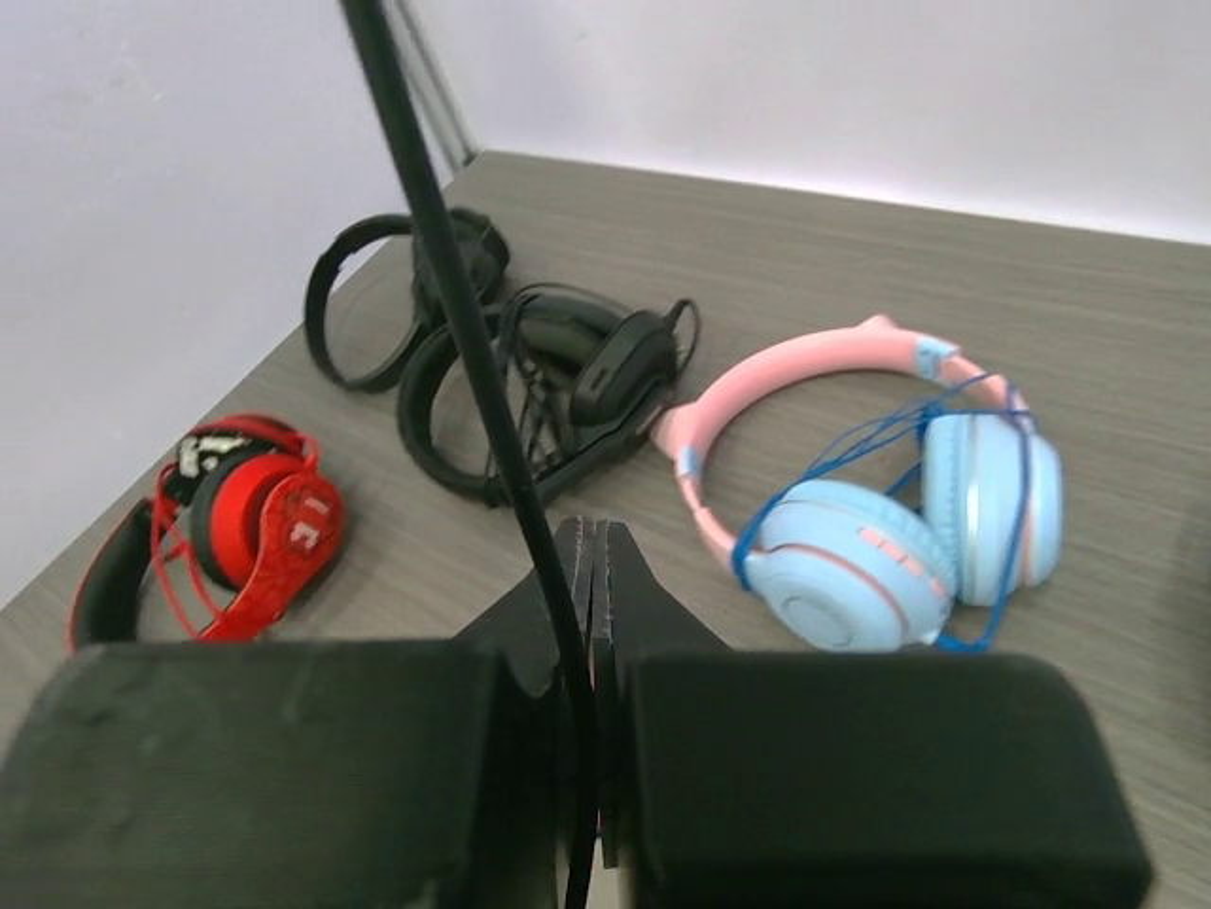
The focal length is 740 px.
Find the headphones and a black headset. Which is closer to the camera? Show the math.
Headphones: at (859, 572), depth ≈ 30.7 cm
Black headset: at (481, 245), depth ≈ 56.7 cm
Depths: 30.7 < 56.7
Closer to the camera: headphones
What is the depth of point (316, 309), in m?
0.618
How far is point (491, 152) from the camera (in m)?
0.777
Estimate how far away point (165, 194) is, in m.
0.607
